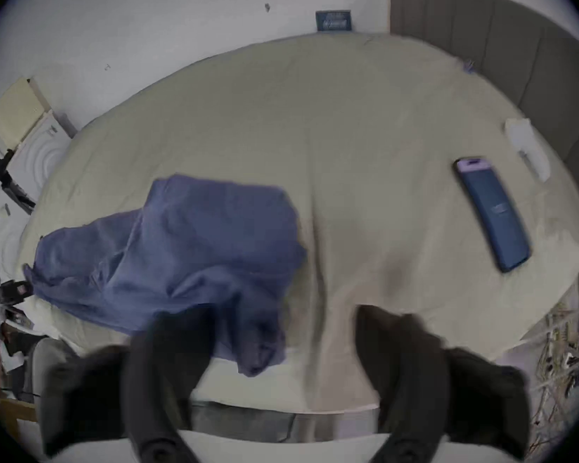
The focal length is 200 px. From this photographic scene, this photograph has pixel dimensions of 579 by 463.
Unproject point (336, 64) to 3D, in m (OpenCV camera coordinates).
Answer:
(0.111, -0.381, 0.344)

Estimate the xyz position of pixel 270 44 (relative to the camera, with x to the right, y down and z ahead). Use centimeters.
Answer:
(-7.7, -77.8, 58.5)

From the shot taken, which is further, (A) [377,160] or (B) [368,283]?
(A) [377,160]

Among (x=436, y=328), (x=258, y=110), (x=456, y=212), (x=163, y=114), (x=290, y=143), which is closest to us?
(x=436, y=328)

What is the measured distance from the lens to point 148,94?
1.932ft

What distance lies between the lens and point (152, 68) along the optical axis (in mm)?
675

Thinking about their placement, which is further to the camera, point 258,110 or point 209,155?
point 258,110

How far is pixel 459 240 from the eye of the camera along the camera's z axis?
6.13 inches

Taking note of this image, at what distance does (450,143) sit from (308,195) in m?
0.223

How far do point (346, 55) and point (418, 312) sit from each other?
0.577 metres

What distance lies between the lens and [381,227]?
0.176 m

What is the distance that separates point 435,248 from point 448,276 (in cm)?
3.0

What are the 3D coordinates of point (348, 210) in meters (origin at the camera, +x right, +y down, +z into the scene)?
(0.058, -0.020, 0.188)

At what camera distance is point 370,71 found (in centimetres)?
30.6

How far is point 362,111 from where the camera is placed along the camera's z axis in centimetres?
25.0

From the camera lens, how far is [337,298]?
156 mm

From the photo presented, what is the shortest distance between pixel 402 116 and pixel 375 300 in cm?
26.2

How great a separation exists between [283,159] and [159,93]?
27.29 inches

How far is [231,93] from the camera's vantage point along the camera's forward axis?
35.0 centimetres

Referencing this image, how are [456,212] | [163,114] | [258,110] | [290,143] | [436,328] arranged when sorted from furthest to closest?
[163,114], [258,110], [290,143], [456,212], [436,328]

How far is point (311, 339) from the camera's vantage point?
14.6 centimetres

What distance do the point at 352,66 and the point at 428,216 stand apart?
381 millimetres

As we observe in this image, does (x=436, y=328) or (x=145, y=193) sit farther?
(x=145, y=193)
